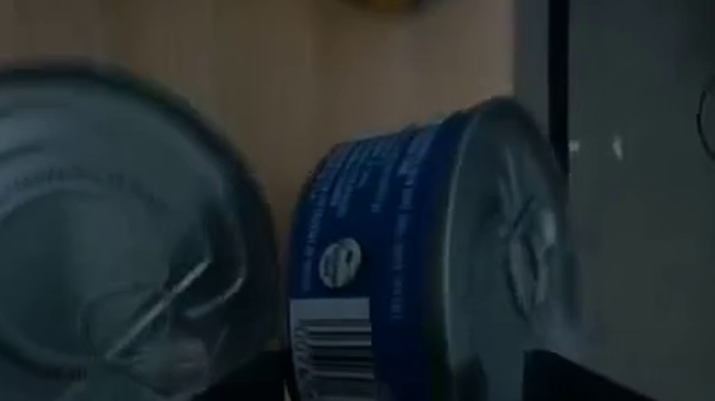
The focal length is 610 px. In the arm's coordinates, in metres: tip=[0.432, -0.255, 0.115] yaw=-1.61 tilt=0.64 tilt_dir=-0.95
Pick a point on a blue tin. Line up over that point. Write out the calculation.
Blue tin: at (426, 308)
Where the gripper would land: (401, 374)
Offset right in the image ~ -0.007 m, after correcting for the viewing angle (in raw pixels, the point is right of the landing spot)
Offset up in the image ~ 0.013 m
Image right, in the arm's axes = (cos(yaw), sin(yaw)) = (cos(-1.61), sin(-1.61)) = (-0.039, -0.999)
Image up, in the arm's axes = (-sin(yaw), cos(yaw)) = (0.999, -0.039)
Move = offset right * image right + offset up * image up = -0.007 * (-0.039, -0.999) + 0.013 * (0.999, -0.039) = (0.013, 0.006) m
New position = tip + move = (0.432, -0.255) + (0.013, 0.006) = (0.445, -0.249) m
Length of the move = sqrt(0.013**2 + 0.006**2) = 0.014 m
Lined up already (within 0.02 m)? 0.014 < 0.02, so yes
